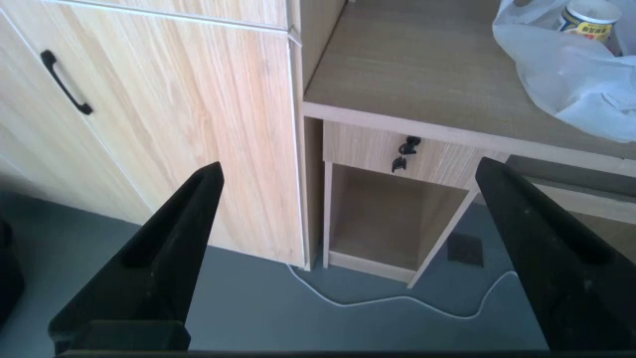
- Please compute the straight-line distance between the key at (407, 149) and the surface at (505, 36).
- 25.2 centimeters
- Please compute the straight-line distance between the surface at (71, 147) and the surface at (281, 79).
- 73.0 centimeters
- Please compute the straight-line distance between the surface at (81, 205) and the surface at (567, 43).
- 158.2 centimeters
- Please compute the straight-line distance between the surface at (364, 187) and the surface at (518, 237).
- 110.2 centimeters
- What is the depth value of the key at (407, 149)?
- 53.6 centimeters
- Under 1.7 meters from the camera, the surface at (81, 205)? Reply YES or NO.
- YES
